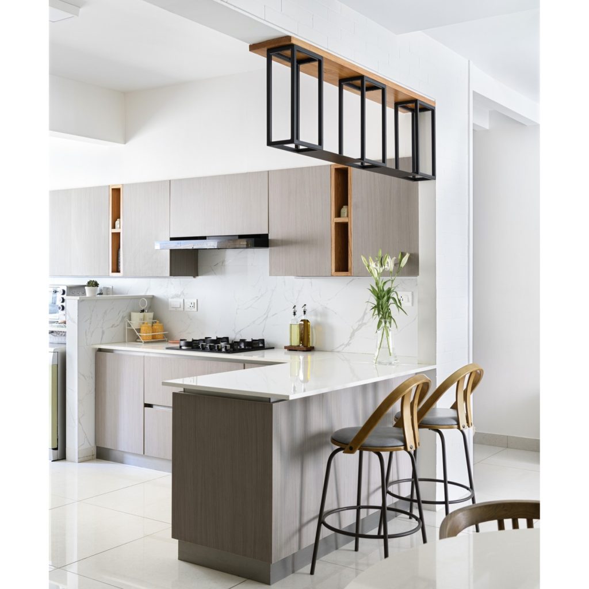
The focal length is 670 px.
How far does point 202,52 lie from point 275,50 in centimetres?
191

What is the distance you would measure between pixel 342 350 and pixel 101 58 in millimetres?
2686

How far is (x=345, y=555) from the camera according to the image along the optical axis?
132 inches

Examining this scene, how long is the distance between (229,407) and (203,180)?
8.12 ft

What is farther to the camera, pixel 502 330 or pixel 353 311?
pixel 502 330

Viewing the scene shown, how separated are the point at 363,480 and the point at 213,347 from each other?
1665mm

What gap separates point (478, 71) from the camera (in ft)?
15.3

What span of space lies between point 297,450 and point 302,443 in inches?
2.0

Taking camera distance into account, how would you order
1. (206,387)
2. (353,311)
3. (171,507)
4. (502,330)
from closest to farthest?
(206,387) < (171,507) < (353,311) < (502,330)

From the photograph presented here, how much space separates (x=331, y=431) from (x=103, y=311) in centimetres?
270

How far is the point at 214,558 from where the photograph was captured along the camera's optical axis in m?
3.21

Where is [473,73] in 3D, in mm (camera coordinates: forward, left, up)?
(4547, -1219, 1501)

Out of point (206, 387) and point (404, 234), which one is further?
point (404, 234)

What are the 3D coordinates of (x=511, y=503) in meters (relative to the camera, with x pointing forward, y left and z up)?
(1.87, -0.61, -0.58)

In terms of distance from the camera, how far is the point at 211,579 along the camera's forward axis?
3.09 m

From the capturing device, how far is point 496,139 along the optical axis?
5742 millimetres

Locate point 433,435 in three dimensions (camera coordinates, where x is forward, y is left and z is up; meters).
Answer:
(4.09, -0.85, -0.86)

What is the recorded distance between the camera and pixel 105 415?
5.27m

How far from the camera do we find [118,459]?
5.22 meters

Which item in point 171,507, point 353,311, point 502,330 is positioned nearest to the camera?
point 171,507

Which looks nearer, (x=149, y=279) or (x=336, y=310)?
(x=336, y=310)

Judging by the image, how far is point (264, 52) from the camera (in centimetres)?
285

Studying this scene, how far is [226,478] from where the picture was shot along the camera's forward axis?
3143mm
